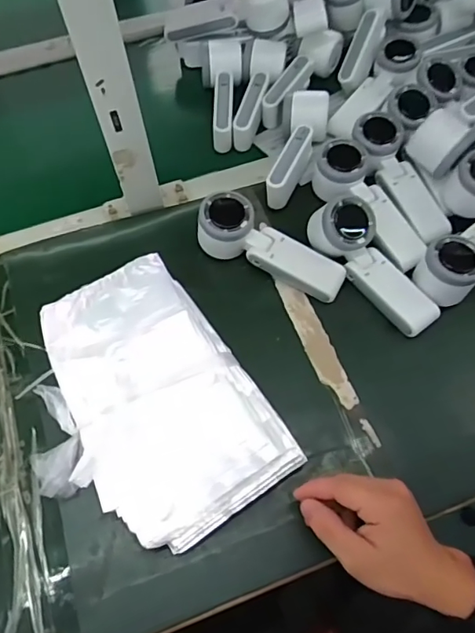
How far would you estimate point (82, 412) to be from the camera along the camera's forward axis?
447 millimetres

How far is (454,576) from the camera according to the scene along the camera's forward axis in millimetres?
387

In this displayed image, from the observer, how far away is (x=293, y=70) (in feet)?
2.17

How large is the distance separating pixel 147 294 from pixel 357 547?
0.29 m

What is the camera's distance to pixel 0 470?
0.47m

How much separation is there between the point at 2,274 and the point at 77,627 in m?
0.35

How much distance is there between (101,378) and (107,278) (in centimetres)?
11.3

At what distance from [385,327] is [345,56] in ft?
1.23

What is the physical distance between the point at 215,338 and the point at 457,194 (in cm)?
30.3

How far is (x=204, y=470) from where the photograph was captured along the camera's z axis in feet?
1.39

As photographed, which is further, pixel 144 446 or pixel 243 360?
pixel 243 360

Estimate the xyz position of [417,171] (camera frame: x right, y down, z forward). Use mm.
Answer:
(207, -167, 580)

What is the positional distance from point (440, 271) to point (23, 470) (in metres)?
0.44

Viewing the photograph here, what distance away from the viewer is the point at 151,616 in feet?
1.39

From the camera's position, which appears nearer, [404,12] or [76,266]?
[76,266]

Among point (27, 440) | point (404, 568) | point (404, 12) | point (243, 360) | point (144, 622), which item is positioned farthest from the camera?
point (404, 12)

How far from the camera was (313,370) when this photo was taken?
508 mm

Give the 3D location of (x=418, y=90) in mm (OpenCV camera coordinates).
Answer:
(215, -268, 598)

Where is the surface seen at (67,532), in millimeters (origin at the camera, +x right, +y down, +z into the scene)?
(-147, 187, 439)

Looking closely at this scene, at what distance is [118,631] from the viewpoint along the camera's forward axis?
1.362ft

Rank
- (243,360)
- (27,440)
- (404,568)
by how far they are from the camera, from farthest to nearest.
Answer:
(243,360) → (27,440) → (404,568)

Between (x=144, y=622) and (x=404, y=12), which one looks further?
(x=404, y=12)

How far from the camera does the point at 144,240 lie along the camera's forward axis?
0.57 metres
